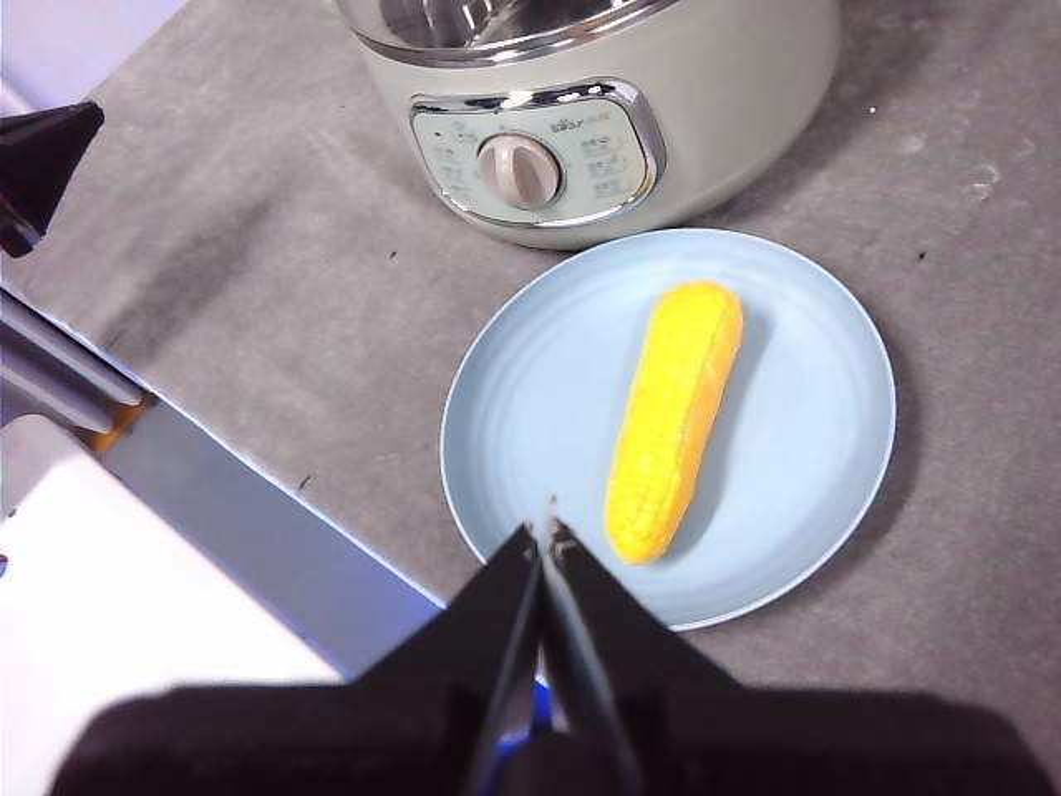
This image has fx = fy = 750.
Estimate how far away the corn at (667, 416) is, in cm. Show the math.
Actual size ≈ 13.0 cm
Edges: (624, 559), (709, 282)
Size in the image = sqrt((709 - 624)^2 + (559 - 282)^2) = 290 px
Distance = focal length * actual size / size in the image = 750 * 13.0 / 290 = 33.6 cm
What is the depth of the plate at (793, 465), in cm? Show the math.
Actual size ≈ 20.0 cm
Edges: (470, 346), (875, 489)
Size in the image = sqrt((875 - 470)^2 + (489 - 346)^2) = 430 px
Distance = focal length * actual size / size in the image = 750 * 20.0 / 430 = 34.9 cm
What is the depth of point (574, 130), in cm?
33.0
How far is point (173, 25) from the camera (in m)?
0.757
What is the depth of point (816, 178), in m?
0.399
